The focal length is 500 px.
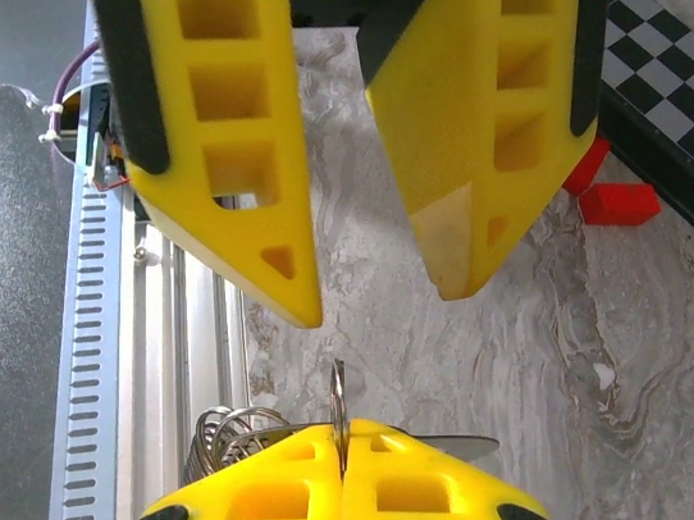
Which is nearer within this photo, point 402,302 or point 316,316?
point 316,316

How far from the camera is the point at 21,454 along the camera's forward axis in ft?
1.057

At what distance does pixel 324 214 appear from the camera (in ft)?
1.424

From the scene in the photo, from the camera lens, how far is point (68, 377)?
13.64 inches

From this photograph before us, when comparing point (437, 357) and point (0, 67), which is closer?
point (437, 357)

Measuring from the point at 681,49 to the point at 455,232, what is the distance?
0.613 m

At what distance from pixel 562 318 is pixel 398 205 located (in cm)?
17.2

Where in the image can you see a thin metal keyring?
[338,405]

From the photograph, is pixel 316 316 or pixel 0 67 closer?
pixel 316 316

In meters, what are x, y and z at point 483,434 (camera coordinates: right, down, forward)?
(0.103, 0.133, 0.380)

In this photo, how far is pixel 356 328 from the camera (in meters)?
0.397

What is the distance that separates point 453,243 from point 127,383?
322 millimetres

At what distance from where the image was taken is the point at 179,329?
1.224 feet

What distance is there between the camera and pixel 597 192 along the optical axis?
46.1 cm

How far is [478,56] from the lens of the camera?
0.273 ft

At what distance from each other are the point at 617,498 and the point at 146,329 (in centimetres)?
37.6

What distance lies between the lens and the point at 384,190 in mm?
455

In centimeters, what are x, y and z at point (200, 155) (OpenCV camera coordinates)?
(-2.1, -1.5, 7.2)
